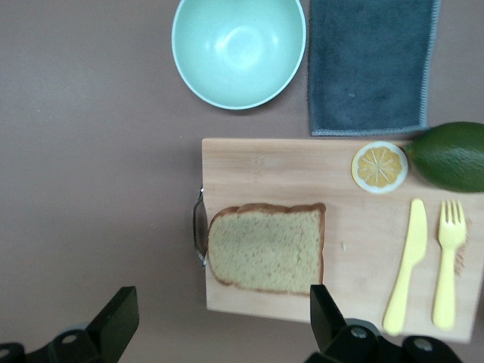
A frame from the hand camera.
(1) How far off are the gripper fingertips from the yellow knife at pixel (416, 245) in m? Leave out the unit.
Solution: 0.269
(2) Which direction, left or right, aligns the end effector with the yellow fork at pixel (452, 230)?
Solution: right
(3) Is the lemon slice less than 0.5m from where the fingers end?
Solution: Yes
(4) Is the yellow fork beyond where the jaws end up after a 0.3m advance along their pointing direction?
Solution: No
